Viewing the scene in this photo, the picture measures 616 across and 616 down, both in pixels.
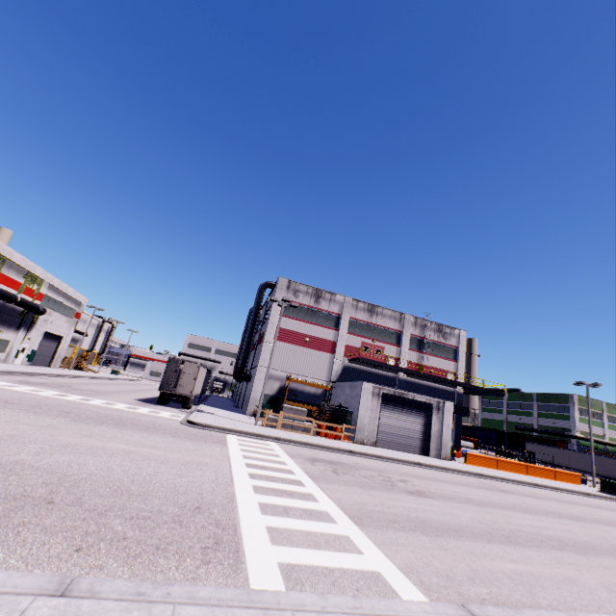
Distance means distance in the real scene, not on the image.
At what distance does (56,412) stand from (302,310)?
939 inches

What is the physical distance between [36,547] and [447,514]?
1081cm

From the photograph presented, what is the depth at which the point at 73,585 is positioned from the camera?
3.21m

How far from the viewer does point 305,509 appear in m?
7.83

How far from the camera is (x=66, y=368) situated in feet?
160

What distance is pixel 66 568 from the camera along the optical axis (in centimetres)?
389

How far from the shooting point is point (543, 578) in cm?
659

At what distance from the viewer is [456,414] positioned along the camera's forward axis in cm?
3606

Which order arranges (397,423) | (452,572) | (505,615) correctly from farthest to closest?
(397,423) → (452,572) → (505,615)

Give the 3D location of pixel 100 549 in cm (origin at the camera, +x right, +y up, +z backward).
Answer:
(-298, -347, -443)

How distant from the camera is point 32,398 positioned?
15.8 m

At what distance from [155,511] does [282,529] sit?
8.33 ft

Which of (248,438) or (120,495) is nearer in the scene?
(120,495)

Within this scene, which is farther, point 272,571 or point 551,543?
point 551,543

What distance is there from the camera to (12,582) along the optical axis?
3076 millimetres

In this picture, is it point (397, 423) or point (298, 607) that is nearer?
point (298, 607)

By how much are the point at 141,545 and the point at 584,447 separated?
85283 mm

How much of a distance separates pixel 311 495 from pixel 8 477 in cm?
713

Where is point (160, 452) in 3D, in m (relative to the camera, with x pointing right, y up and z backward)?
(-5.00, -4.91, -10.43)

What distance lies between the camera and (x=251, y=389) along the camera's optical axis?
30.9m

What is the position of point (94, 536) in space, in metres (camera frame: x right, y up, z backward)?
(-3.26, -3.50, -4.71)

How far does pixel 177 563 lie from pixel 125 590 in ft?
4.46

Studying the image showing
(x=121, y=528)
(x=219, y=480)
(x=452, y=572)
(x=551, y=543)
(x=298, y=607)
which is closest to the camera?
(x=298, y=607)
